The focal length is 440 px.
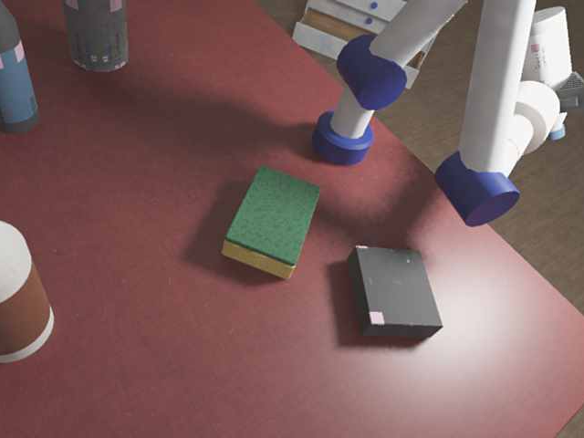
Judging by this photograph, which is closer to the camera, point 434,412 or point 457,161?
point 434,412

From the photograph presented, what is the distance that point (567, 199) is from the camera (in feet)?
5.726

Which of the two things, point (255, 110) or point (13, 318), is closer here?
point (13, 318)

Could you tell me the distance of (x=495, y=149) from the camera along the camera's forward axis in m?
0.444

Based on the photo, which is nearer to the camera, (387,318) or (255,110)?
(387,318)

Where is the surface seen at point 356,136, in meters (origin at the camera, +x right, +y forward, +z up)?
(0.080, 0.556, 0.104)

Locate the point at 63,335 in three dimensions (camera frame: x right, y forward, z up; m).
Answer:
(-0.191, 0.356, -0.097)

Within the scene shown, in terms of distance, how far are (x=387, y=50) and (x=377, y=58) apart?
13mm

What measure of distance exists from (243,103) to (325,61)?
1471mm

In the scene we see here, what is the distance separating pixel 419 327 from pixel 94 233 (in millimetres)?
326

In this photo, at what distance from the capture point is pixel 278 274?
1.444ft

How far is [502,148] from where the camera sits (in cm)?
44.6

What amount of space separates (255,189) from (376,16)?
176.1cm

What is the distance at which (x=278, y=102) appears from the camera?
2.051ft

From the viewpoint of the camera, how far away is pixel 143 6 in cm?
69.8

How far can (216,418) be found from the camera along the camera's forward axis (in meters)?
0.348

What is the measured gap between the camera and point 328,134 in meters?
0.551

